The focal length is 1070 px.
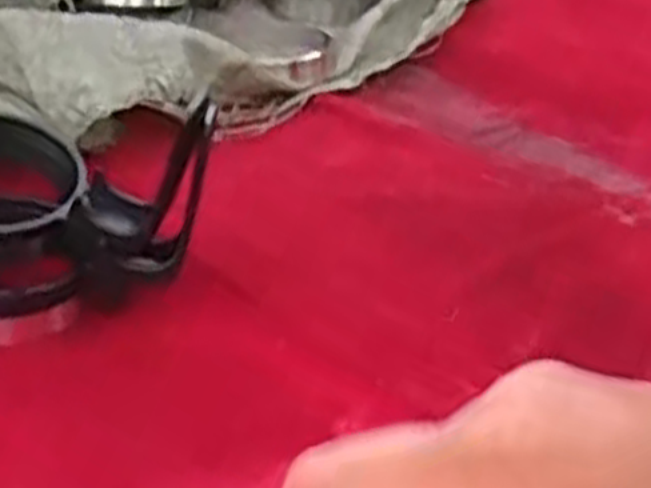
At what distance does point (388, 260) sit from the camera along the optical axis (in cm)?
43.9

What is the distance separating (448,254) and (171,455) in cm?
14.8

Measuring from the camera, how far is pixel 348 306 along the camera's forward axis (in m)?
0.41

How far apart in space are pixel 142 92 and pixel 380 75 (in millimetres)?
164

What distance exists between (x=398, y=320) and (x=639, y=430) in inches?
8.94

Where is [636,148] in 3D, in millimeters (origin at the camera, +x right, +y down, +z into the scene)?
(156, -48, 535)

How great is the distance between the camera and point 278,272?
0.43m

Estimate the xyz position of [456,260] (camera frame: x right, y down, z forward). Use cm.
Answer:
(5.5, 0.7, 44.3)

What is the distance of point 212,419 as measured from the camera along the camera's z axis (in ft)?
1.25

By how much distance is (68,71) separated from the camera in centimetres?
48.1

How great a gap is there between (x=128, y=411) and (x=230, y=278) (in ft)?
0.24

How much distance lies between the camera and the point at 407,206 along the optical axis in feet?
1.55

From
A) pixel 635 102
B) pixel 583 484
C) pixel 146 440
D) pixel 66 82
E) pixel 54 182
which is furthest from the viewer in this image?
pixel 635 102

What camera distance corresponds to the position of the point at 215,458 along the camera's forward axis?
14.49 inches

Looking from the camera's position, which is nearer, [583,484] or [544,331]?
[583,484]

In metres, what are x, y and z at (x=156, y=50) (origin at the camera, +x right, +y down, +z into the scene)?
(-0.076, -0.088, 0.485)

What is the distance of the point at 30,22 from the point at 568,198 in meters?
0.26

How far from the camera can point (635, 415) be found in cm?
18.1

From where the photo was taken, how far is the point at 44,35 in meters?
0.49

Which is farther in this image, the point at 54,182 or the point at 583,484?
the point at 54,182

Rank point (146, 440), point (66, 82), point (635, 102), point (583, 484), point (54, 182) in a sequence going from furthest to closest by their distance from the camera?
1. point (635, 102)
2. point (66, 82)
3. point (54, 182)
4. point (146, 440)
5. point (583, 484)

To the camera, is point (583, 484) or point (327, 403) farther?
point (327, 403)

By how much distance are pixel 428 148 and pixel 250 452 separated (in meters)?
0.20
